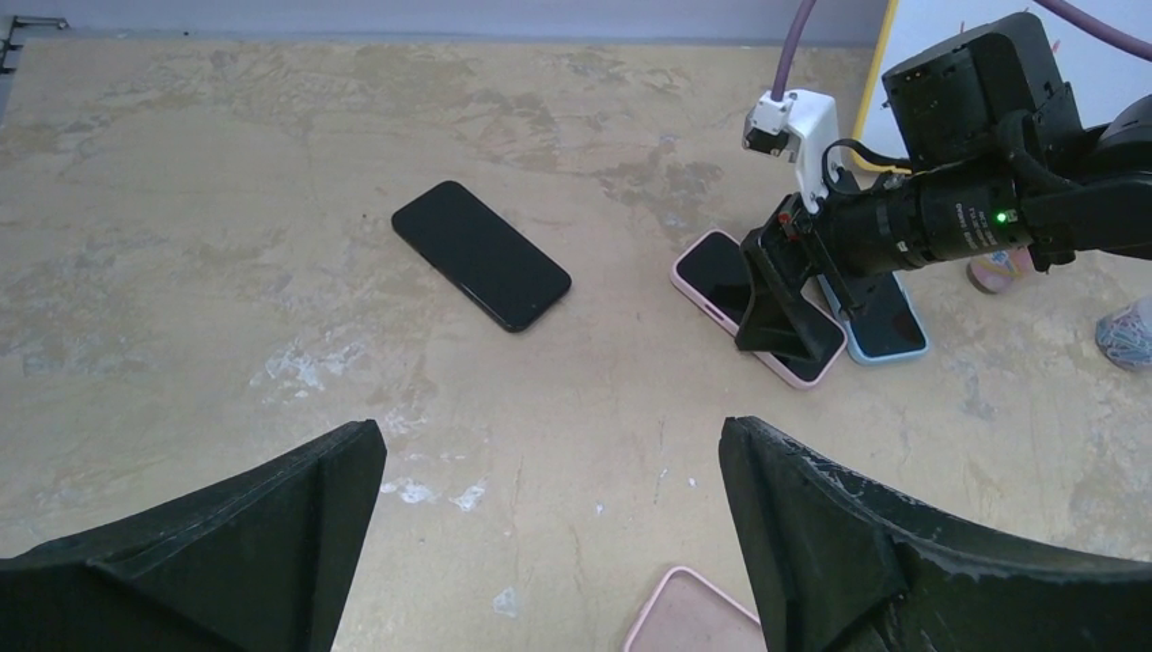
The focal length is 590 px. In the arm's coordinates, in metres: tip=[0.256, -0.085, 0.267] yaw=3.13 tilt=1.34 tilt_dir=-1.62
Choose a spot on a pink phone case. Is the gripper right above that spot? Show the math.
Pink phone case: at (685, 288)
Going straight down, the gripper lands at: (505, 564)
Offset right in the picture ≈ 0.133 m
Offset up in the picture ≈ 0.217 m
Picture right, in the arm's axes = (cos(yaw), sin(yaw)) = (cos(3.13), sin(3.13)) = (-1.000, 0.012)
Picture up, in the arm's axes = (-sin(yaw), cos(yaw)) = (-0.012, -1.000)
Move = offset right × picture right + offset up × picture up = 0.133 × (-1.000, 0.012) + 0.217 × (-0.012, -1.000) = (-0.136, -0.215) m
Goal = tip + move = (0.256, -0.085) + (-0.136, -0.215) = (0.120, -0.300) m
Length of the move = √((-0.136)² + (-0.215)²) = 0.254 m
Lined up (within 0.02 m)? 0.254 ≥ 0.02, so no
